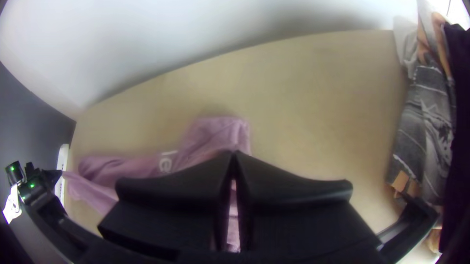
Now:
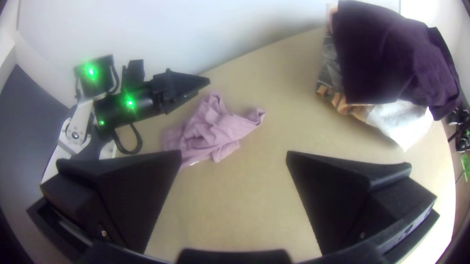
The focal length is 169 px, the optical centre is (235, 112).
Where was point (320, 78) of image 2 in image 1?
[400, 151]
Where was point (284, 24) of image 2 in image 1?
[309, 8]
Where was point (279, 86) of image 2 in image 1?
[314, 148]
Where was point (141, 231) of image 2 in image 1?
on the gripper
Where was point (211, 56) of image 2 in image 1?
[181, 44]
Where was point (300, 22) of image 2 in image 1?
[333, 10]
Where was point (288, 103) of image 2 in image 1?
hidden
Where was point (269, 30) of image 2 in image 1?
[283, 13]
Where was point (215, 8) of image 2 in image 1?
out of view
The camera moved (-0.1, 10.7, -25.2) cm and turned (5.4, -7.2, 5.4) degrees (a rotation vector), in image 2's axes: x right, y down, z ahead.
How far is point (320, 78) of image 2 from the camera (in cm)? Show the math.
In image 1: (400, 151)
Lens distortion: too large to triangulate
Depth ≈ 33.1 cm
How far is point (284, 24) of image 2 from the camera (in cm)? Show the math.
In image 1: (309, 8)
Lens distortion: too large to triangulate
Depth ≈ 54.7 cm
